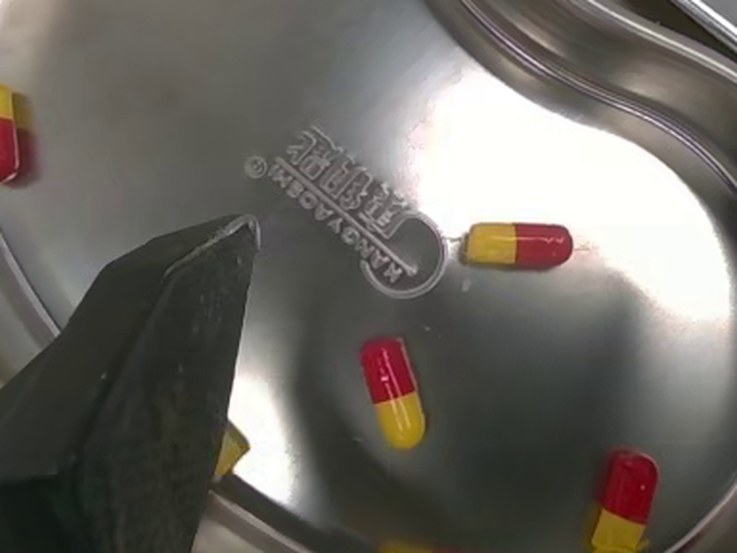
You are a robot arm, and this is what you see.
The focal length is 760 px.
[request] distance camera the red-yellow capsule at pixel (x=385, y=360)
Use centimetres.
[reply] roughly 12.9cm
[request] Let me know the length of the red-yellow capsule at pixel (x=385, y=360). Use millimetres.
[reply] roughly 19mm
